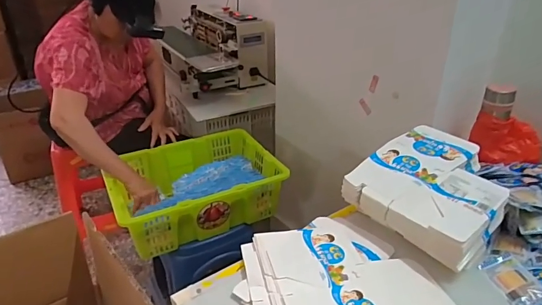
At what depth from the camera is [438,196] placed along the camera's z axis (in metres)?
0.672

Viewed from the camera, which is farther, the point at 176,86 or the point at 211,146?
the point at 176,86

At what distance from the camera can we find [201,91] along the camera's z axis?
150.5cm

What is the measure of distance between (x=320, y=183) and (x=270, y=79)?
0.500 metres

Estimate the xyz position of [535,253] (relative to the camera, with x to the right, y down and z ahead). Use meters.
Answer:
(0.460, 0.176, 0.681)

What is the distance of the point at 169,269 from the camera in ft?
3.728

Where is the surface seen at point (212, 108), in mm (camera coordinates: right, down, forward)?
(-211, -159, 1422)

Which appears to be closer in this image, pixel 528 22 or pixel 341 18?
pixel 341 18

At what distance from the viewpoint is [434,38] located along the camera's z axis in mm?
867

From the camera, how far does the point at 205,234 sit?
110.9 cm

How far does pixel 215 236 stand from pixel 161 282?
0.321 m

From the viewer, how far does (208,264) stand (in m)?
1.132

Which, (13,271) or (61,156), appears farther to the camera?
(61,156)

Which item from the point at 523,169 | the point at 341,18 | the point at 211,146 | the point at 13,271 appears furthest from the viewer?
the point at 211,146

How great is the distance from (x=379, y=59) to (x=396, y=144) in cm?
31.9

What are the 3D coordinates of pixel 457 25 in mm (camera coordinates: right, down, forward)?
(449, -306, 943)

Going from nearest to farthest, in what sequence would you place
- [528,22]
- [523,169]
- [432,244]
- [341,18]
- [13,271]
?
[13,271] → [432,244] → [523,169] → [341,18] → [528,22]

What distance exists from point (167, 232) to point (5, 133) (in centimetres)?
152.5

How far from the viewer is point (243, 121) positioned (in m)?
1.608

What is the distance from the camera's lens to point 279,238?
0.705 metres

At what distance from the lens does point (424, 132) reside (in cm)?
84.2

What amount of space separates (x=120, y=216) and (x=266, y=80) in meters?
0.848

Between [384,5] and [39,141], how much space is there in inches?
76.04
